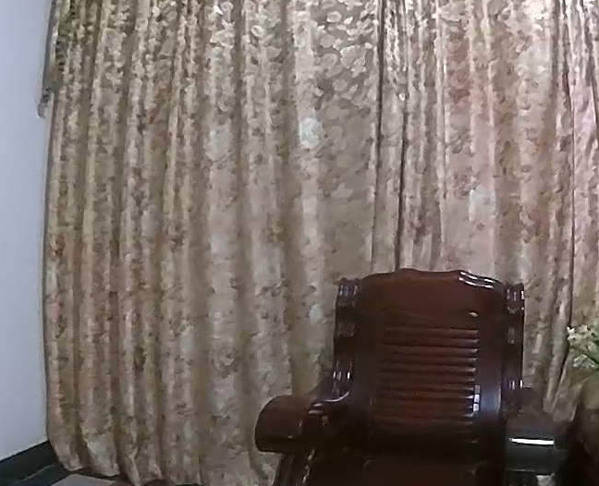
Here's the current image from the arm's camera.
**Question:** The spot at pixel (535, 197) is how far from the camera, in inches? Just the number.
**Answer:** 83.1

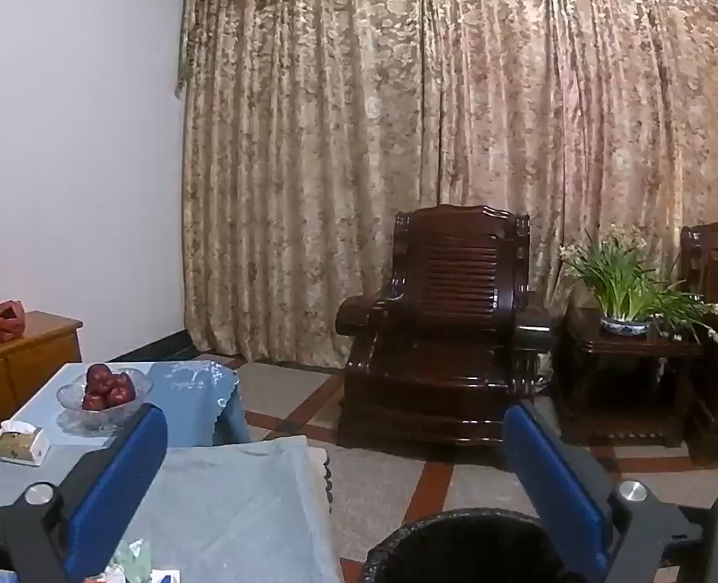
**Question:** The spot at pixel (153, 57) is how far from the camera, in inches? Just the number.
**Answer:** 89.9

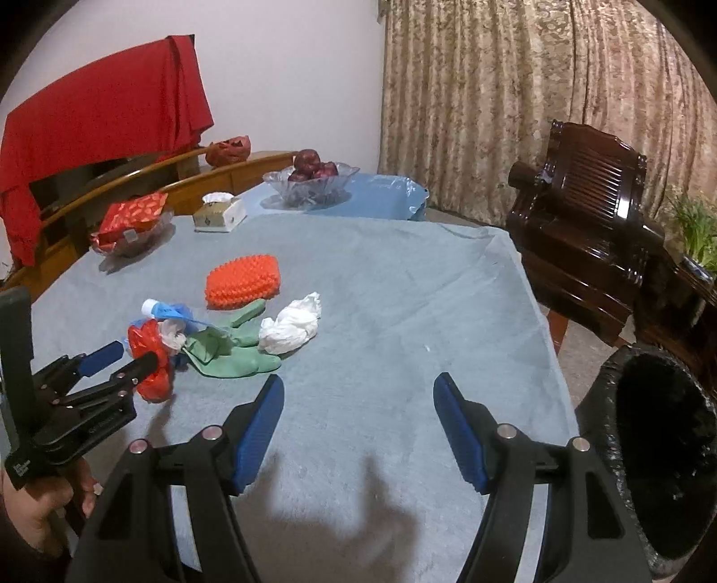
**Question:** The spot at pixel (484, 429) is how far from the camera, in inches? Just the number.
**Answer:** 3.0

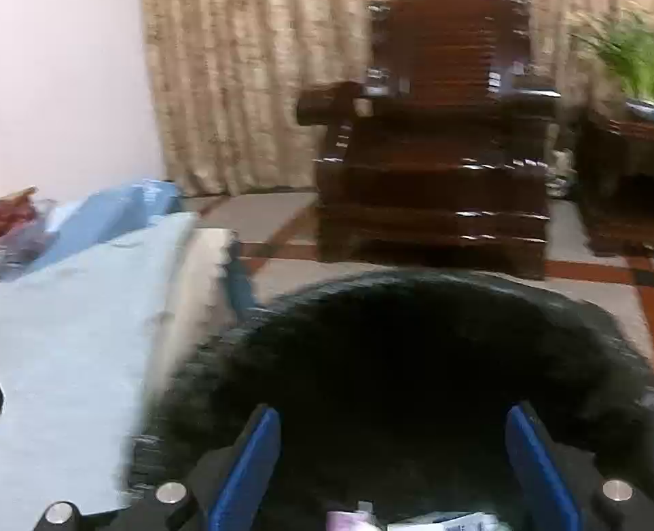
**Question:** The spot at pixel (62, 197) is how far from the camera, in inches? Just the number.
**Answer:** 77.5

